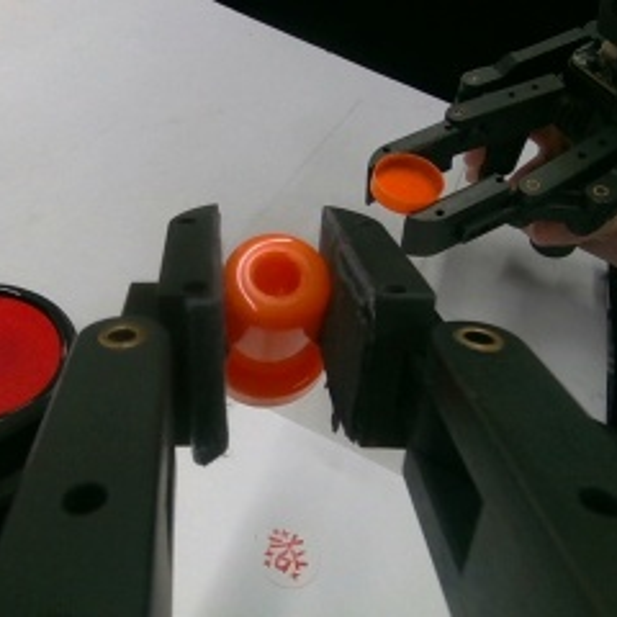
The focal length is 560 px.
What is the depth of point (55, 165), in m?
0.302
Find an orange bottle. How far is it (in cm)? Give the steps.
Location: (273, 268)
Endpoints: (276, 235), (276, 404)
Apparent size = 404 - 235 = 169 px
Physical size ≈ 3.2 cm
Depth = focal length * physical size / apparent size = 560 * 3.2 / 169 = 10.6 cm
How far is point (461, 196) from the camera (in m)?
0.206
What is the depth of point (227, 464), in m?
0.210
